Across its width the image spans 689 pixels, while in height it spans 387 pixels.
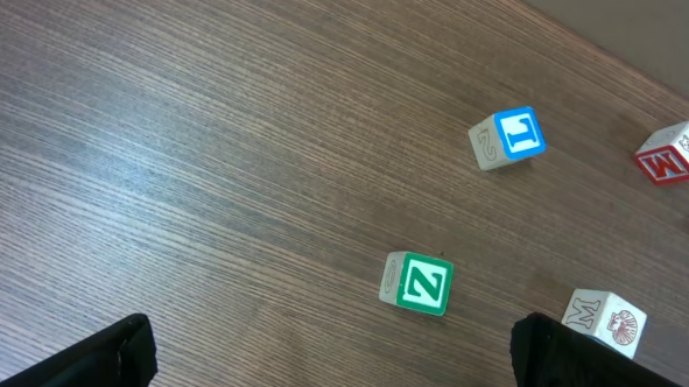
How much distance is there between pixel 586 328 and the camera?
232 millimetres

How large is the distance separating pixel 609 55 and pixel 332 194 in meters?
0.259

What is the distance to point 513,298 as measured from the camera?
0.252 m

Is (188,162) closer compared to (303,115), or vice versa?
(188,162)

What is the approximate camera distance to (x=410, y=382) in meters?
0.228

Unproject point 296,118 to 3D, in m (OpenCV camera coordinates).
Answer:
(-0.031, -0.049, 0.246)

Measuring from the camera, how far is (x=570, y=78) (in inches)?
11.69

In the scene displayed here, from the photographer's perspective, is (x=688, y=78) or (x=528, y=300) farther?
(x=688, y=78)

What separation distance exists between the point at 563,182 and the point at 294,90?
204 mm

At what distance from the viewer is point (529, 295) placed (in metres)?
0.255

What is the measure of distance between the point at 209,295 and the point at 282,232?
0.055 meters

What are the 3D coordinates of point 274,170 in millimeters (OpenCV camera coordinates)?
(-44, -14, 236)

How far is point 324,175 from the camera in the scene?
24.2cm

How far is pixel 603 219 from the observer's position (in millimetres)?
278

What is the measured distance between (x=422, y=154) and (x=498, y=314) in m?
0.117

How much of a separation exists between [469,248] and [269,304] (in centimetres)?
13.4

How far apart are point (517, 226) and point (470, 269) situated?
0.156 feet

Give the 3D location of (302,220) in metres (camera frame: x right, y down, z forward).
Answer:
(-0.026, 0.017, 0.234)

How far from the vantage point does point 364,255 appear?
0.237 metres

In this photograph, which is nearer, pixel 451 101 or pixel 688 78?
pixel 451 101

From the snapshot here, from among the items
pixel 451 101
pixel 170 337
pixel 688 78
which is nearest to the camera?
pixel 170 337

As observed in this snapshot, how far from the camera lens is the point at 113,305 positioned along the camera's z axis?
0.668ft

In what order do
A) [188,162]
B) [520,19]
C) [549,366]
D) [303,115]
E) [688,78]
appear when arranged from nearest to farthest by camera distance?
[549,366] → [188,162] → [303,115] → [520,19] → [688,78]
